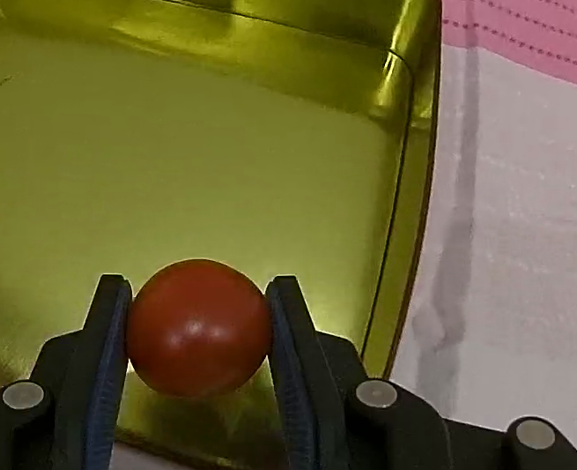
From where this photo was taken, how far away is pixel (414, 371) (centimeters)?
18.2
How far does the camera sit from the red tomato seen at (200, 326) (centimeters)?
10.6
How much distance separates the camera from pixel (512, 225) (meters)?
0.205
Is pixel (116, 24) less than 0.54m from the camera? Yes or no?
yes
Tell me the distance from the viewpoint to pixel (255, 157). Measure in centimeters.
20.5
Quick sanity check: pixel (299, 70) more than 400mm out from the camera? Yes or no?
no
